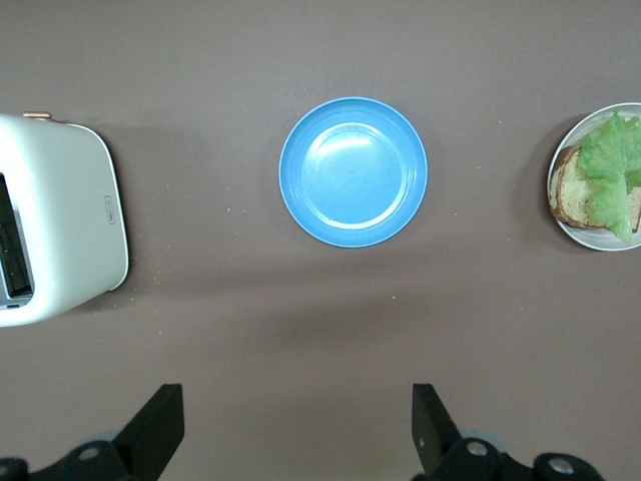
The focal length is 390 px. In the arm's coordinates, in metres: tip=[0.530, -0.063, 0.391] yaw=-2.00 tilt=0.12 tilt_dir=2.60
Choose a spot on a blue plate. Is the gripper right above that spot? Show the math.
Blue plate: at (353, 174)
Going straight down, the gripper lands at: (319, 233)
Offset right in the image ≈ 0.047 m
Offset up in the image ≈ 0.079 m
Image right, in the arm's axes = (cos(yaw), sin(yaw)) = (cos(-2.00), sin(-2.00)) = (-0.416, -0.909)
Image up, in the arm's axes = (-sin(yaw), cos(yaw)) = (0.909, -0.416)
Move = offset right × image right + offset up × image up = 0.047 × (-0.416, -0.909) + 0.079 × (0.909, -0.416) = (0.052, -0.076) m
Target = tip + move = (0.530, -0.063) + (0.052, -0.076) = (0.582, -0.139) m
Length of the move = √(0.052² + (-0.076)²) = 0.092 m
Lined up (within 0.02 m)? 0.092 ≥ 0.02, so no
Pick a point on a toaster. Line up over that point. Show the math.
Toaster: at (63, 235)
Going straight down, the gripper lands at: (319, 233)
Offset right in the image ≈ -0.273 m
Offset up in the image ≈ 0.024 m
Image right, in the arm's axes = (cos(yaw), sin(yaw)) = (cos(-2.00), sin(-2.00)) = (-0.416, -0.909)
Image up, in the arm's axes = (-sin(yaw), cos(yaw)) = (0.909, -0.416)
Move = offset right × image right + offset up × image up = -0.273 × (-0.416, -0.909) + 0.024 × (0.909, -0.416) = (0.135, 0.238) m
Target = tip + move = (0.530, -0.063) + (0.135, 0.238) = (0.665, 0.175) m
Length of the move = √(0.135² + 0.238²) = 0.274 m
Lined up to begin with (within 0.02 m)? 0.274 ≥ 0.02, so no
